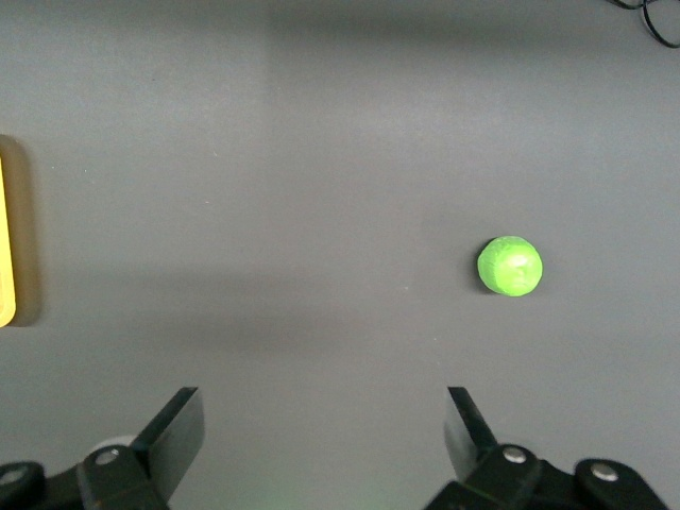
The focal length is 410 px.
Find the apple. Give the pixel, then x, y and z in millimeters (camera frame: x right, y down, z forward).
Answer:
(510, 267), at (199, 13, 487)

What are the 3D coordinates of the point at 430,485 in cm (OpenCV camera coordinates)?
(13.7, 35.4, 63.3)

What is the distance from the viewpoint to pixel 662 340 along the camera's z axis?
1.899ft

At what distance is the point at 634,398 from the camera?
0.598 metres

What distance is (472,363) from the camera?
23.22 inches

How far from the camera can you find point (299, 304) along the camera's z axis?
0.574 meters

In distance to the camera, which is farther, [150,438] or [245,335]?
[245,335]

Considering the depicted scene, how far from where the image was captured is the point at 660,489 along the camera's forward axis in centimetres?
62.9

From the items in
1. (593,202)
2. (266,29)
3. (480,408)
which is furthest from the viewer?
(480,408)

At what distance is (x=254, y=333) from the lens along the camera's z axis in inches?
22.96

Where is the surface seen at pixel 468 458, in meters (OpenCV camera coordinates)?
(0.036, 0.059, 0.119)

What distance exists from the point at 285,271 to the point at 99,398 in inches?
13.62

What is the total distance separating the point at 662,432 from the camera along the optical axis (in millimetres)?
609

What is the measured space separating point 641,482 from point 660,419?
67.7 centimetres

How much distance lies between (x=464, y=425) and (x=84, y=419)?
681 millimetres

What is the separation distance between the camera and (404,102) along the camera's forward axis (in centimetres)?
51.7

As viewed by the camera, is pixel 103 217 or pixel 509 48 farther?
pixel 103 217

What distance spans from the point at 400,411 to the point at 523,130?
0.426m
